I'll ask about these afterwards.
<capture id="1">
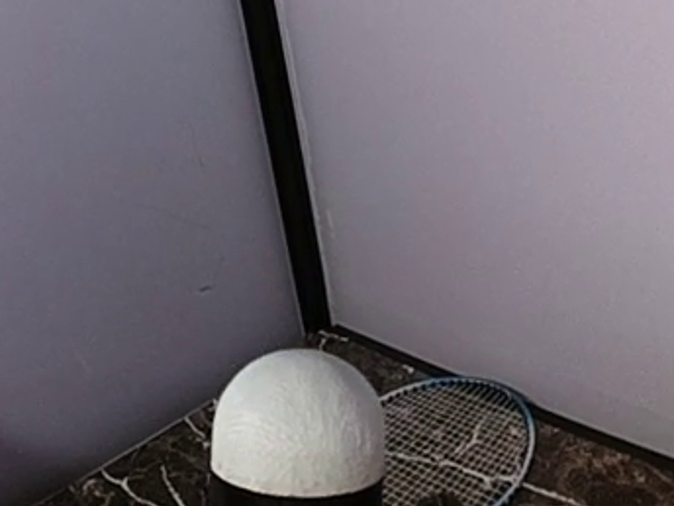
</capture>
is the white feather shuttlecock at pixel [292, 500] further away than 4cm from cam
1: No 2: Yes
2
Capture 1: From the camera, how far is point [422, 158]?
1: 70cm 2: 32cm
1
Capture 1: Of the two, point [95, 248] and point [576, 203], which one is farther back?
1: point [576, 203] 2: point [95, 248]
2
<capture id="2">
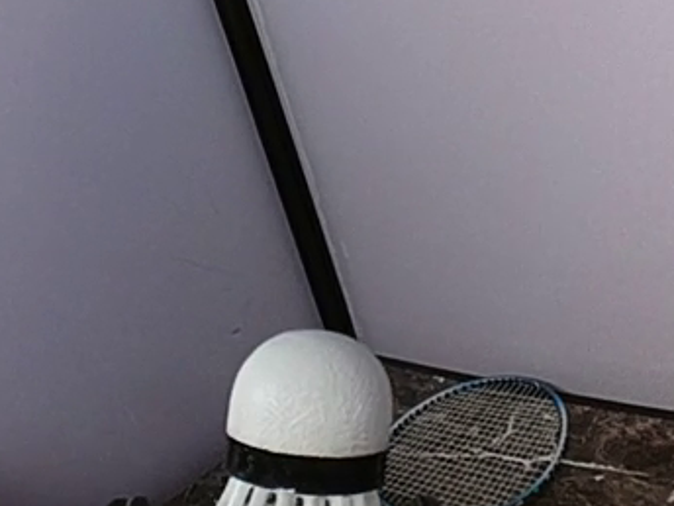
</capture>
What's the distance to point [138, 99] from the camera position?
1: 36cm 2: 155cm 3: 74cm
3
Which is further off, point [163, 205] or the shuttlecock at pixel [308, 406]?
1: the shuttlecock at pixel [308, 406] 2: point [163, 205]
2
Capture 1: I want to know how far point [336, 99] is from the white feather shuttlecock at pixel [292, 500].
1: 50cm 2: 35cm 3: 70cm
3
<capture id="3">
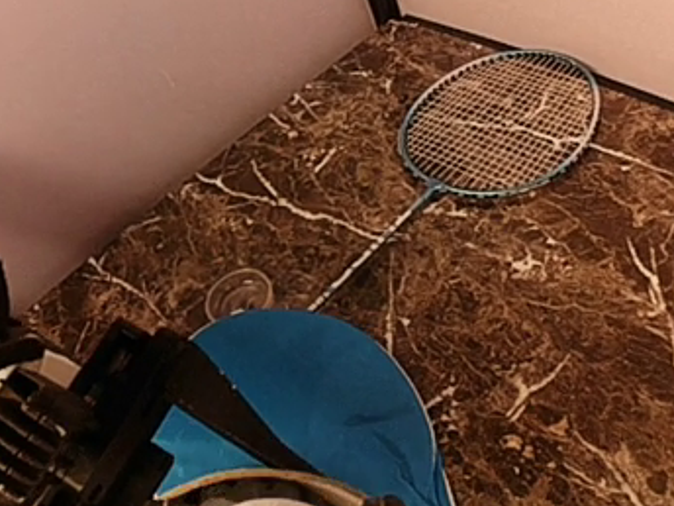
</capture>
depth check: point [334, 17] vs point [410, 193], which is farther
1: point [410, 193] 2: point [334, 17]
2
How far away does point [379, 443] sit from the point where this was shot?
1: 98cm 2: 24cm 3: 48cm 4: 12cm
3
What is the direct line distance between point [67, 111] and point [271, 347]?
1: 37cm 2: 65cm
1
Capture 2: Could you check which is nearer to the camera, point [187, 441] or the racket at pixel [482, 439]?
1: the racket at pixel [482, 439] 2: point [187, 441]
1
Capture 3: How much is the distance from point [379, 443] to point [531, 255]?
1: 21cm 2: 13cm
1
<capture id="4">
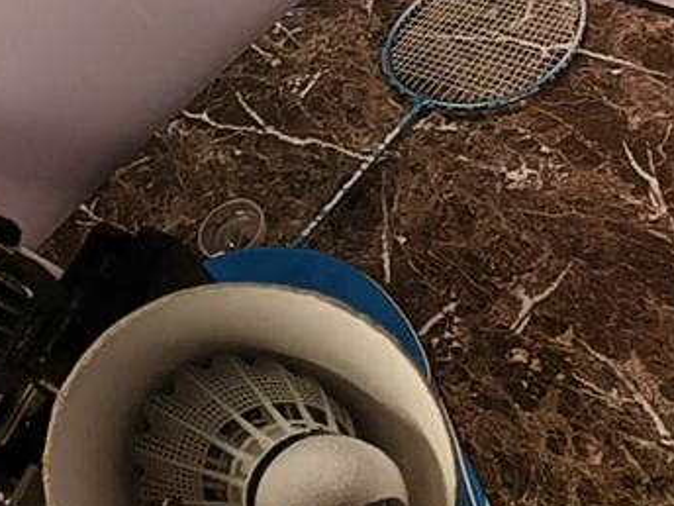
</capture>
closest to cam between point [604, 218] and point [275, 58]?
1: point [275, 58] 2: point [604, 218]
2
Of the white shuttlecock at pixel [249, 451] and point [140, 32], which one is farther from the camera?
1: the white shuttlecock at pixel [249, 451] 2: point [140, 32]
2
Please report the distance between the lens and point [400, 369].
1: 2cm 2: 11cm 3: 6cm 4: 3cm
2
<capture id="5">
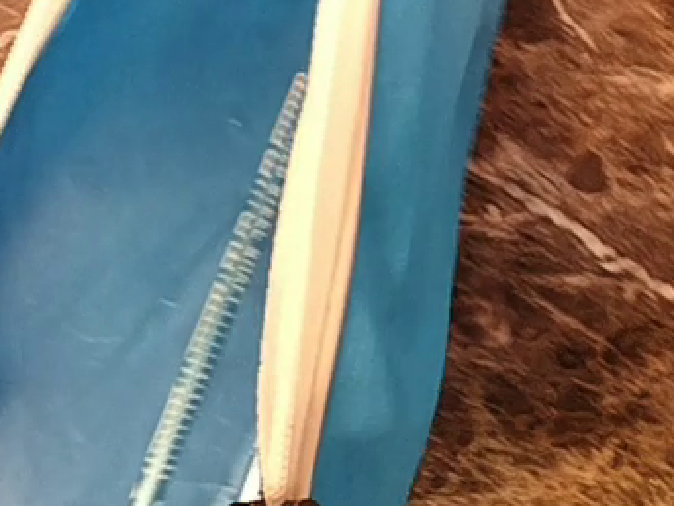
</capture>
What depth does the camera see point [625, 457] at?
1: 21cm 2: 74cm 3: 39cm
1
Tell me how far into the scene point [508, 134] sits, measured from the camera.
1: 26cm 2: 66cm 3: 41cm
1
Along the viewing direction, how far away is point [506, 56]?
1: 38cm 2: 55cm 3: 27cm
3
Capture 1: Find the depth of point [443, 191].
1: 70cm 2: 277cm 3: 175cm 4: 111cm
1
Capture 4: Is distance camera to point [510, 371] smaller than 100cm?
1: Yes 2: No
1
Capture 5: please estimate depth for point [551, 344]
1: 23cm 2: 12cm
1
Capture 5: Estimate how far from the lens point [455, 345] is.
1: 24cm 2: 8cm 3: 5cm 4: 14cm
1
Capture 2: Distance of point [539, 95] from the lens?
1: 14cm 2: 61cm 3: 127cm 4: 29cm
2
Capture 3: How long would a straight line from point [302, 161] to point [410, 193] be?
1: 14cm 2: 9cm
1
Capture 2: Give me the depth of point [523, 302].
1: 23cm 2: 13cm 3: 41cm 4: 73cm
4
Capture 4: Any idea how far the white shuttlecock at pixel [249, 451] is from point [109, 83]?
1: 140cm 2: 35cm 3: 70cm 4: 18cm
3
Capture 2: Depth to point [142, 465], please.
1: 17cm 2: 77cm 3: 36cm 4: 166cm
2
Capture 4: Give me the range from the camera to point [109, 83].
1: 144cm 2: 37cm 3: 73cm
3
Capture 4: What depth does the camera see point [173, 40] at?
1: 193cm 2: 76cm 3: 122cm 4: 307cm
2
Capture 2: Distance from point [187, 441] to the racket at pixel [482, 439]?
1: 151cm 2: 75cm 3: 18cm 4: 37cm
4
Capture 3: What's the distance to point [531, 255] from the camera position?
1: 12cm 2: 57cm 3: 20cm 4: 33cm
2
